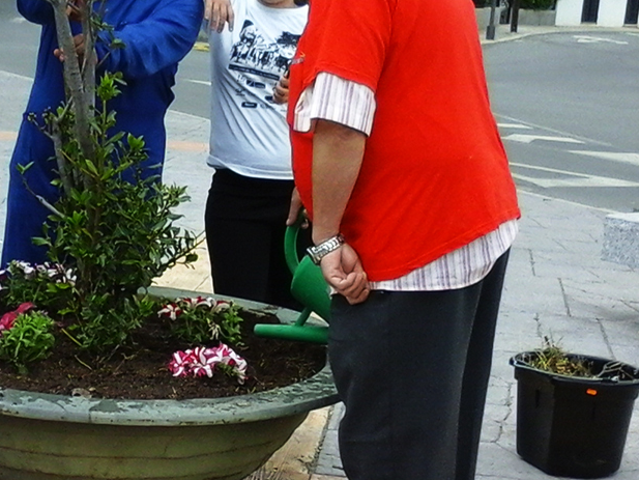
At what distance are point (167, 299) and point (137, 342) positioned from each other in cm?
27

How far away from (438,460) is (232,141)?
64.1 inches

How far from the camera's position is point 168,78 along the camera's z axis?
398cm

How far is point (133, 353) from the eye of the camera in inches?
135

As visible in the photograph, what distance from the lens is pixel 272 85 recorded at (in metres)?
4.28

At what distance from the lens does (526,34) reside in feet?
143

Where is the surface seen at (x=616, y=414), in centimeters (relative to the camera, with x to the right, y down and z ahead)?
(93, 54, 426)

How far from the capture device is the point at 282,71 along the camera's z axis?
13.9ft

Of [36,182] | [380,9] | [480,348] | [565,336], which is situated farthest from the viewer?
[565,336]

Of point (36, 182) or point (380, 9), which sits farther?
point (36, 182)

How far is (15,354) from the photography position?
3202 mm

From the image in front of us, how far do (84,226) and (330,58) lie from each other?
0.93 m

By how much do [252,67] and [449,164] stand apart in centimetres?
152

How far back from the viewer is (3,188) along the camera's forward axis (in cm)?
910

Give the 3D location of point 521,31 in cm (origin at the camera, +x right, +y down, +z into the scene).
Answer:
(680, -704, 4547)

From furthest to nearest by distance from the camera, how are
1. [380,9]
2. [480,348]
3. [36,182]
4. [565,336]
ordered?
1. [565,336]
2. [36,182]
3. [480,348]
4. [380,9]

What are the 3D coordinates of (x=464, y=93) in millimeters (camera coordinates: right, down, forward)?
(310, -314, 2882)

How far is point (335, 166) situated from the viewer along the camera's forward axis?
9.15 feet

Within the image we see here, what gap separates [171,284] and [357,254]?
3.61m

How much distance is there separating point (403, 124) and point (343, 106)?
0.53ft

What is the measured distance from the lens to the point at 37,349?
3214mm

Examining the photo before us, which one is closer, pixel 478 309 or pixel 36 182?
pixel 478 309

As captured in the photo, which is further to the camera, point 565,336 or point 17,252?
point 565,336
